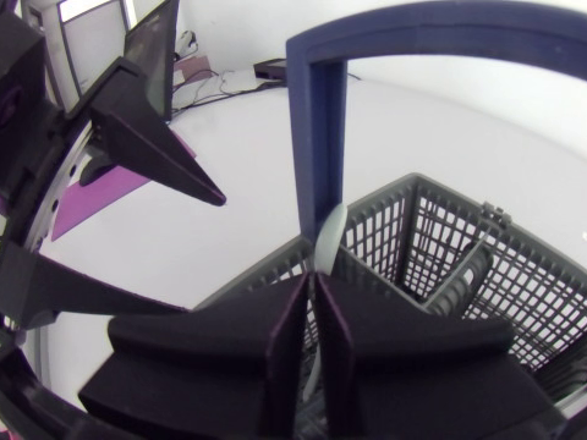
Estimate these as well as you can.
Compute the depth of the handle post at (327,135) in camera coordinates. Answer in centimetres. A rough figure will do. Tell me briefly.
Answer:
Somewhere near 9 cm.
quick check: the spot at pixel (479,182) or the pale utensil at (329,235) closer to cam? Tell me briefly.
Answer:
The pale utensil at (329,235).
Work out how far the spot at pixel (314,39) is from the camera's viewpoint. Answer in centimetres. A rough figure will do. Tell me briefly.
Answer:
Depth: 5 cm.
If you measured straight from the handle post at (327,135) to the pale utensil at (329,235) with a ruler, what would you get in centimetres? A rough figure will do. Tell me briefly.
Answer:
approx 4 cm
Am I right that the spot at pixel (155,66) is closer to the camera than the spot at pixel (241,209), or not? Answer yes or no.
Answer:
no
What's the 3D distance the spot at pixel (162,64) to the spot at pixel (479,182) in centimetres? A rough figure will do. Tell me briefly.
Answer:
roughly 80 cm
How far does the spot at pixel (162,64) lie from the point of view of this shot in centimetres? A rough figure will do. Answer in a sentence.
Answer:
It's 63 cm away.
